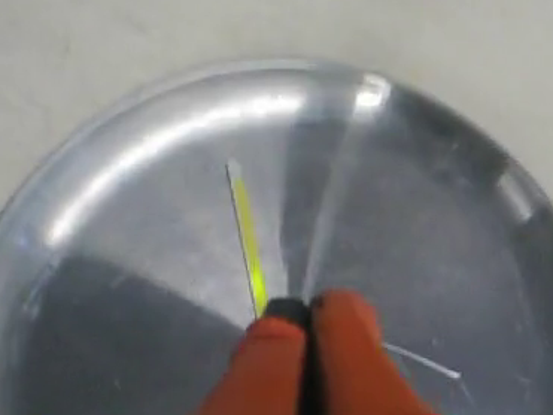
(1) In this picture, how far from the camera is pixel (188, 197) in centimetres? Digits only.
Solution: 33.0
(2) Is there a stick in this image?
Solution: yes
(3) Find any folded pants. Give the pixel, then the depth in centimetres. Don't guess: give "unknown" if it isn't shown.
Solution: unknown
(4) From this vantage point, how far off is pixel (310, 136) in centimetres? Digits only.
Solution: 34.0
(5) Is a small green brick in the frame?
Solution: no
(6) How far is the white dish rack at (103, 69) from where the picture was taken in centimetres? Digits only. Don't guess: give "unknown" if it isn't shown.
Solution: unknown
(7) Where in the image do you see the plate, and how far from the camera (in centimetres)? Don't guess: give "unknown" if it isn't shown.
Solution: (109, 323), 31.3 centimetres
